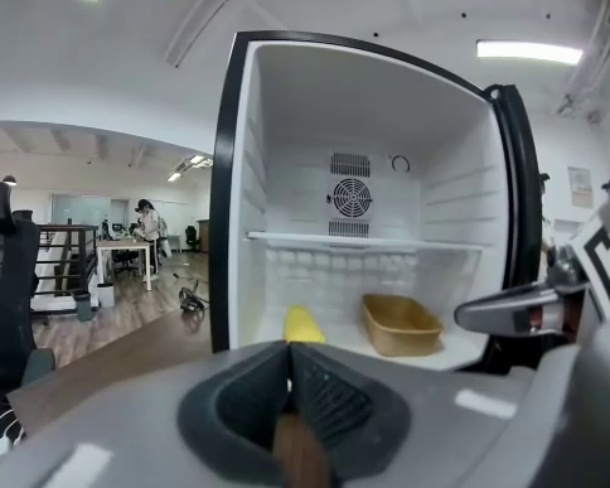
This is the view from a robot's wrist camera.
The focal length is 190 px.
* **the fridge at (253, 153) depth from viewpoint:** 211 millimetres
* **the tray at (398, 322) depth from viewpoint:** 362 millimetres
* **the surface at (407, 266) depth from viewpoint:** 420 millimetres
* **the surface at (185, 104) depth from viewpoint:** 1962 millimetres
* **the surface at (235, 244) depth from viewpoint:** 172 millimetres
